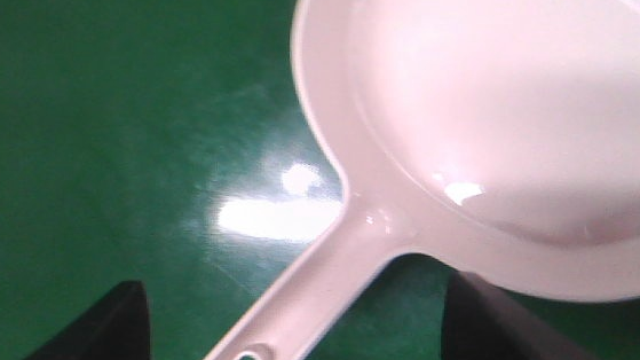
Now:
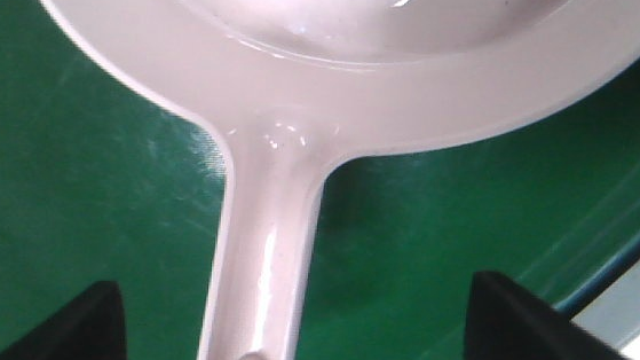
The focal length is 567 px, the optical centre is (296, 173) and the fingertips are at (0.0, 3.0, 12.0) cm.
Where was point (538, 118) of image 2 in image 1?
[549, 297]
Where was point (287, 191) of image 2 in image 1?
[360, 252]
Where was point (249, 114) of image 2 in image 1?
[371, 192]
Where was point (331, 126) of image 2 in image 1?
[411, 230]
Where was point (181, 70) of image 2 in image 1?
[342, 139]
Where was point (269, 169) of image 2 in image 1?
[357, 231]
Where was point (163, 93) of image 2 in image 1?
[329, 144]
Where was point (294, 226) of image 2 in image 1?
[353, 276]
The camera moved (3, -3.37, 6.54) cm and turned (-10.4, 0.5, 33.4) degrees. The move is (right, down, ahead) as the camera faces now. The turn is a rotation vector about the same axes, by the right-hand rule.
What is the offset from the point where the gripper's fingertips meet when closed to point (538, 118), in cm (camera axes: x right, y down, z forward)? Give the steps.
Match in image 1: (549, 297)
Lens distortion: small
Corrected for the turn = (549, 297) rotated by (10.4, -0.5, -33.4) degrees = (541, 41)
Parallax in y = 41 - 118 = -77 px
Pixels from centre = 41 - 173 = -132 px
Depth = (focal length * move down - pixels from centre * move ahead) / parallax = (567 * (-3.37) - (-132) * 6.54) / (-77) = (-1910.79 - (-863.28)) / (-77) = -1047.51 / (-77) = 13.6 cm
Right of the camera = (x - centre x) * depth / focal length = (538 - 296) * 13.6 / 567 = 5.8 cm
Down from the camera = (y - centre y) * depth / focal length = (118 - 173) * 13.6 / 567 = -1.3 cm
From the fingertips = (right, down, depth) - fingertips = (5.8, -1.3, 13.6) - (0.0, 3.0, 12.0) = (5.8, -4.3, 1.6) cm
Is that point where the fingertips would close? no
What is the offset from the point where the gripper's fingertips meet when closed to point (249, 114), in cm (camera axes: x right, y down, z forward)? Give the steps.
Match in image 1: (371, 192)
Lens distortion: small
Corrected for the turn = (371, 192) rotated by (10.4, -0.5, -33.4) degrees = (336, 50)
Parallax in x = 336 - 249 = 87 px
Pixels from centre = 336 - 296 = 40 px
Depth = (focal length * move right - pixels from centre * move ahead) / parallax = (567 * 3 - 40 * 6.54) / 87 = (1701 - 261.6) / 87 = 1439.4 / 87 = 16.5 cm
Right of the camera = (x - centre x) * depth / focal length = (249 - 296) * 16.5 / 567 = -1.4 cm
Down from the camera = (y - centre y) * depth / focal length = (114 - 173) * 16.5 / 567 = -1.7 cm
From the fingertips = (right, down, depth) - fingertips = (-1.4, -1.7, 16.5) - (0.0, 3.0, 12.0) = (-1.4, -4.7, 4.5) cm
Is that point where the fingertips would close? no
